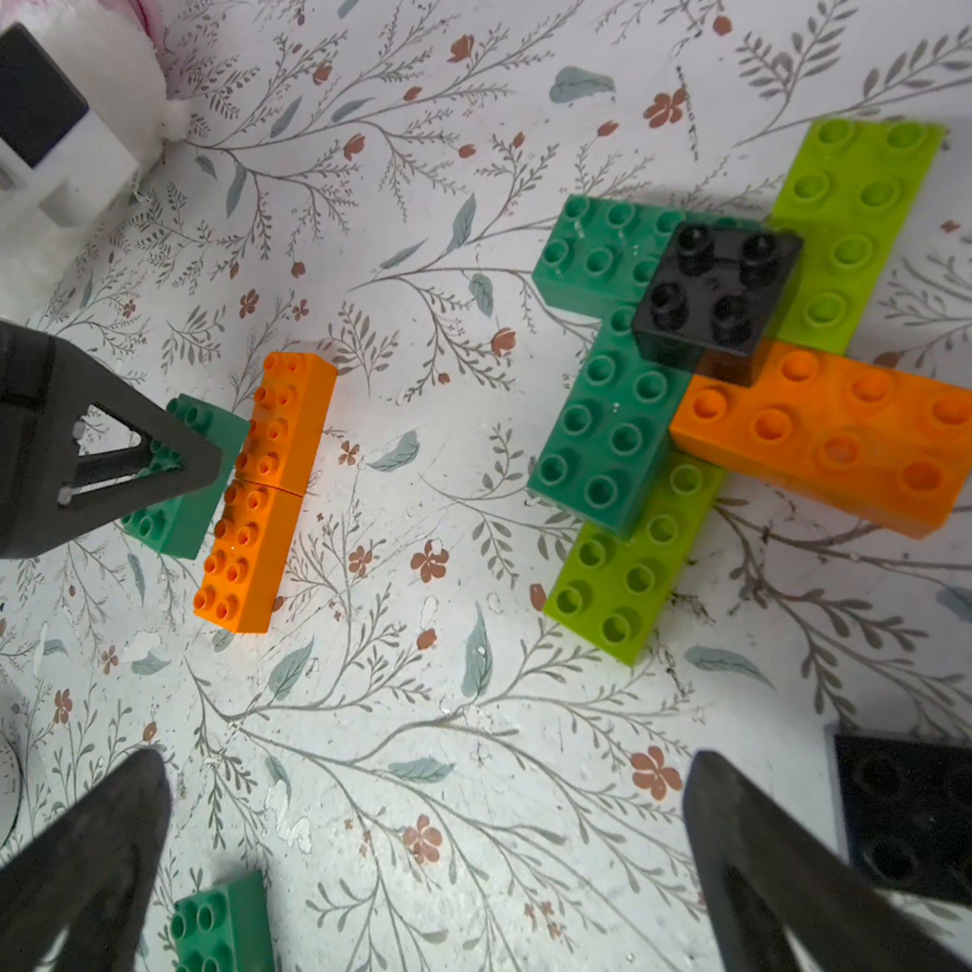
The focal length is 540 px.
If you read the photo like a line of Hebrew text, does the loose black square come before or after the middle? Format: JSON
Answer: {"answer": "before"}
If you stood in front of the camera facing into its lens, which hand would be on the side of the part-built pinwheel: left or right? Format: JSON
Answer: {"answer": "left"}
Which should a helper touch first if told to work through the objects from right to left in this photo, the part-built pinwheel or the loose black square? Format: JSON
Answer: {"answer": "the loose black square"}
